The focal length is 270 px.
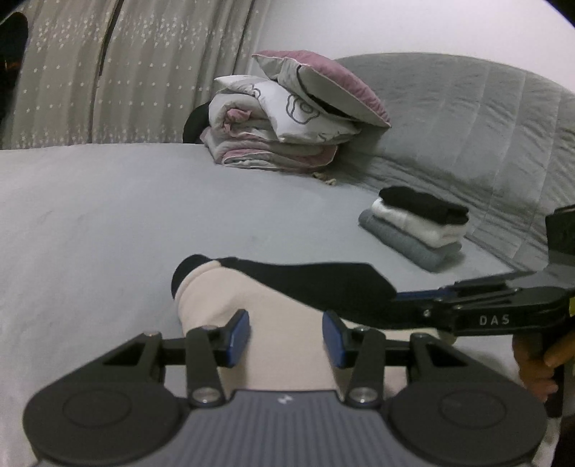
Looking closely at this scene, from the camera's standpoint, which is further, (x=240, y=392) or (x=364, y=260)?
(x=364, y=260)

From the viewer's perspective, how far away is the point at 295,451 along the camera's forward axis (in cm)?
4.2

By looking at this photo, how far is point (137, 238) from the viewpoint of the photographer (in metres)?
0.317

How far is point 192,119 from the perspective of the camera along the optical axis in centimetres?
167.2

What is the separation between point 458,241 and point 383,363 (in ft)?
1.733

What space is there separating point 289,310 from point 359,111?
902 mm

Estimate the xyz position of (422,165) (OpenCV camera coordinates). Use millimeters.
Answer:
(441, -279, 757)

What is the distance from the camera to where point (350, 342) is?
10.1cm

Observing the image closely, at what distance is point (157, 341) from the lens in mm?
87

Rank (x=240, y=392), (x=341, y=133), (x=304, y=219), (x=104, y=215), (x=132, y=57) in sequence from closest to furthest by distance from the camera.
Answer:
(x=240, y=392) → (x=104, y=215) → (x=304, y=219) → (x=341, y=133) → (x=132, y=57)

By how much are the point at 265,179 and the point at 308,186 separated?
0.437ft

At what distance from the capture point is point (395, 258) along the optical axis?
45.0cm

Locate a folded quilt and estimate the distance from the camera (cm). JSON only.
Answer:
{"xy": [283, 148], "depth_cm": 95.4}

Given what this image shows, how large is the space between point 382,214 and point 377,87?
81.0 centimetres

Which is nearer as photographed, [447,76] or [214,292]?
[214,292]

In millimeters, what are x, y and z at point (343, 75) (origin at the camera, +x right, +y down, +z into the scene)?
(185, -562, 712)

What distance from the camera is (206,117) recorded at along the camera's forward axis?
1.657m

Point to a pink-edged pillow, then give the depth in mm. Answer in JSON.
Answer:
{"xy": [323, 86], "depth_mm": 736}

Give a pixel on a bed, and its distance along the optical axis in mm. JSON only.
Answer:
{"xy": [107, 200], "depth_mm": 410}

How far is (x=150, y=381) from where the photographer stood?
0.199 feet
